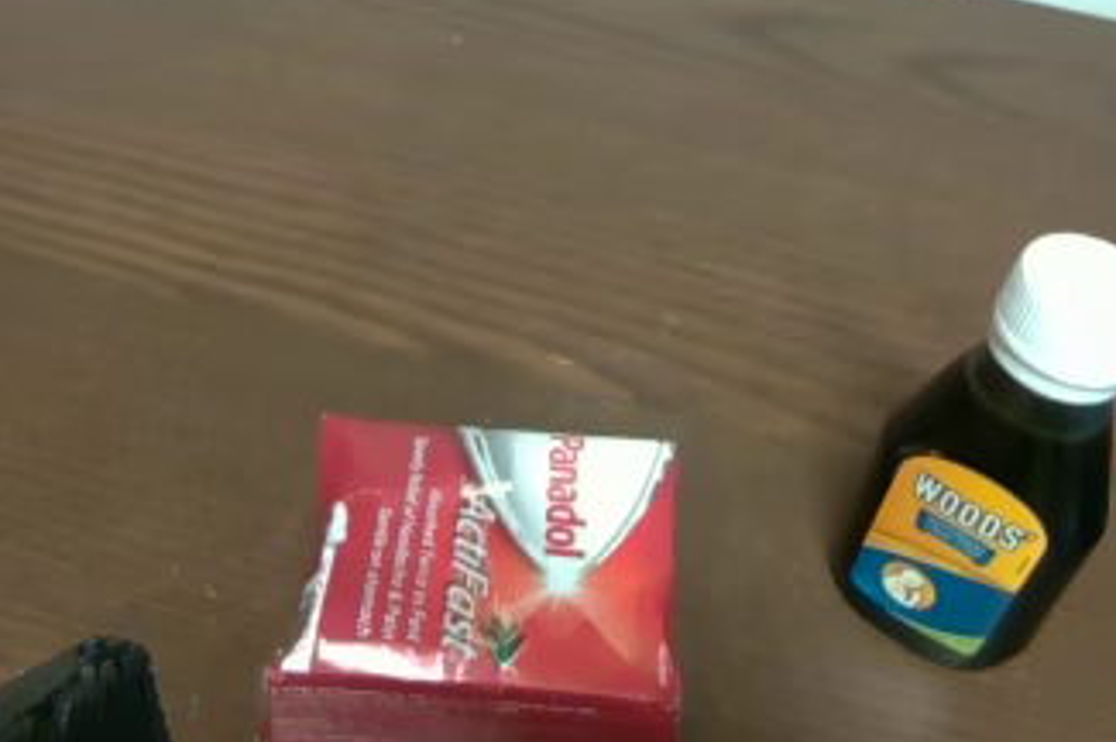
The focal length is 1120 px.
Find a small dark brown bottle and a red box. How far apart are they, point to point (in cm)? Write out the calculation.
Small dark brown bottle: pixel (980, 530), depth: about 24.6 cm
Red box: pixel (485, 620), depth: about 23.3 cm
Gap in the image plane: about 10.8 cm
Depth gap = 24.6 - 23.3 = 1.3 cm
Straight-line distance = sqrt(gap in the image plane^2 + depth gap^2) = sqrt(10.8^2 + 1.3^2) = 10.9 cm
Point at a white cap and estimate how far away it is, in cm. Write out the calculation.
Position in the image: (1079, 314)
Edges: (1040, 392), (1114, 245)
Apparent size = sqrt((1114 - 1040)^2 + (392 - 245)^2) = 165 px
Actual size: about 3.4 cm
Depth = focal length * actual size / apparent size = 1120 * 3.4 / 165 = 23.1 cm
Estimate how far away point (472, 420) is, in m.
0.32
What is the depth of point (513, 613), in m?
0.23
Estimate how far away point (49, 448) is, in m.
0.29
